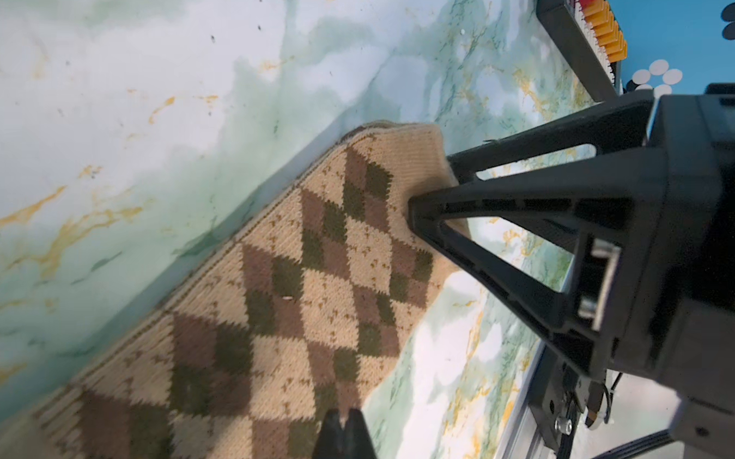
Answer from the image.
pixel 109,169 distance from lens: 9.0 centimetres
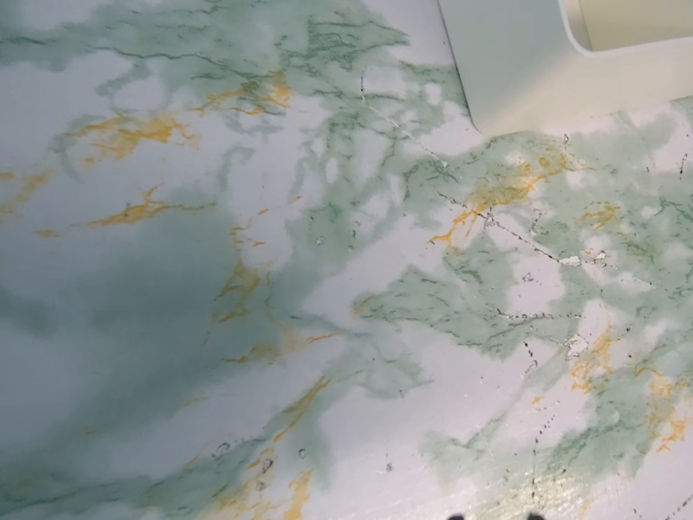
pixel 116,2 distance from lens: 17.4 centimetres
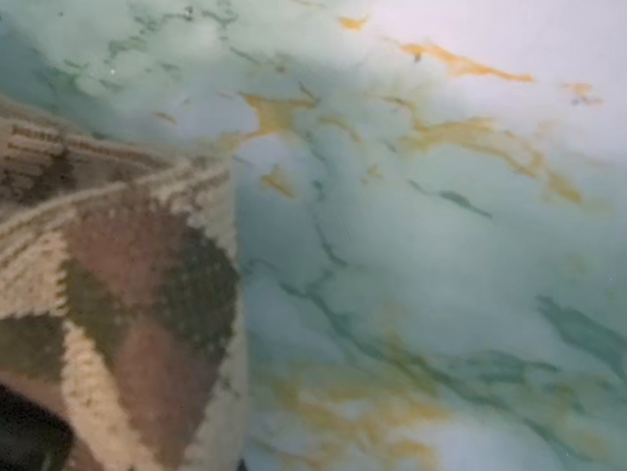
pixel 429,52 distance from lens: 10.4 centimetres
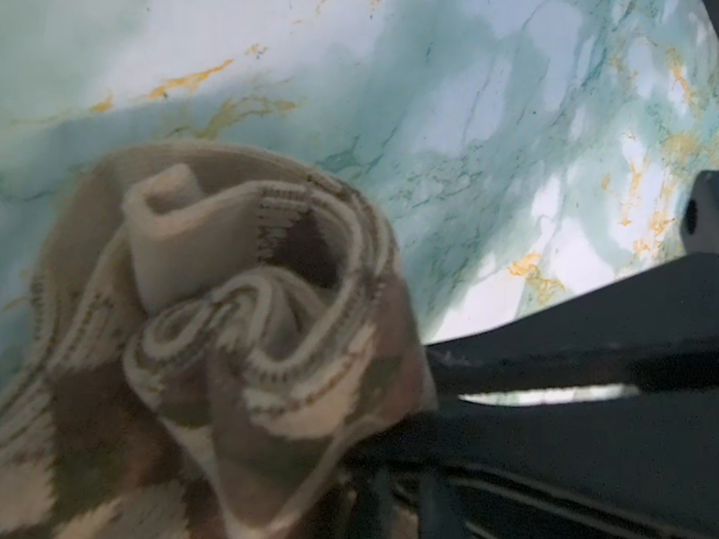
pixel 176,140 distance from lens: 10.6 centimetres
